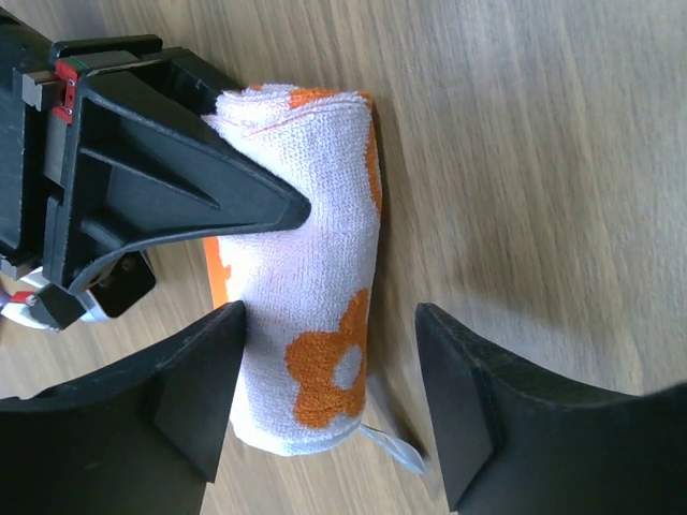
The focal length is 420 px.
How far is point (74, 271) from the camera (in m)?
0.173
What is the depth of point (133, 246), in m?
0.163
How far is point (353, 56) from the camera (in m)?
0.152
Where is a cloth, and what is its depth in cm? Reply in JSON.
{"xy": [302, 279], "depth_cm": 14.5}
